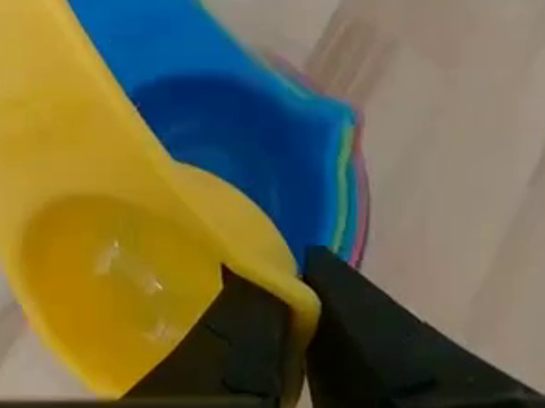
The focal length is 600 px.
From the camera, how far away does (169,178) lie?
0.090 m

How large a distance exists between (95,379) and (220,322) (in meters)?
0.059

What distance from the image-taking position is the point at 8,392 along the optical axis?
0.189m

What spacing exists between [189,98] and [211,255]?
59 millimetres

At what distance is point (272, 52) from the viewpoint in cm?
21.4

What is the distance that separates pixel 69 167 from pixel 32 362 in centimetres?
12.0

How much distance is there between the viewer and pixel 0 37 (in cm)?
9.0

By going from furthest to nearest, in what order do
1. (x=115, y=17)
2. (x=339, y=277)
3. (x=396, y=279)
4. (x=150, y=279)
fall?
(x=396, y=279), (x=115, y=17), (x=150, y=279), (x=339, y=277)

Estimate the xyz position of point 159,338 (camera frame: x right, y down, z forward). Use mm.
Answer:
(-22, 26, 115)

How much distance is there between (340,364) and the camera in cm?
7.4

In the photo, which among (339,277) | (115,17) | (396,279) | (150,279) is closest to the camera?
(339,277)

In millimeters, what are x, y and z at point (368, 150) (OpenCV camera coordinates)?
(34, -20, 218)

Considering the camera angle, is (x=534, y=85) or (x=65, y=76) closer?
(x=65, y=76)

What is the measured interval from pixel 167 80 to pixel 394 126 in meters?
0.109

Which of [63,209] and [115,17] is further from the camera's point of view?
[115,17]

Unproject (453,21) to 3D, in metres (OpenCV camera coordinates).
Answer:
(0.069, -0.070, 0.228)

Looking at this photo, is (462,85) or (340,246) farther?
(462,85)

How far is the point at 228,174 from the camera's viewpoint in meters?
0.147

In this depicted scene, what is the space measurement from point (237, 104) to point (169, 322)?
0.182 ft

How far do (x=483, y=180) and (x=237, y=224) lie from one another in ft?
0.506

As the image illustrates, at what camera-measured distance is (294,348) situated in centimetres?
8.8

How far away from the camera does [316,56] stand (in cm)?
21.7

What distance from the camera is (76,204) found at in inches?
3.92
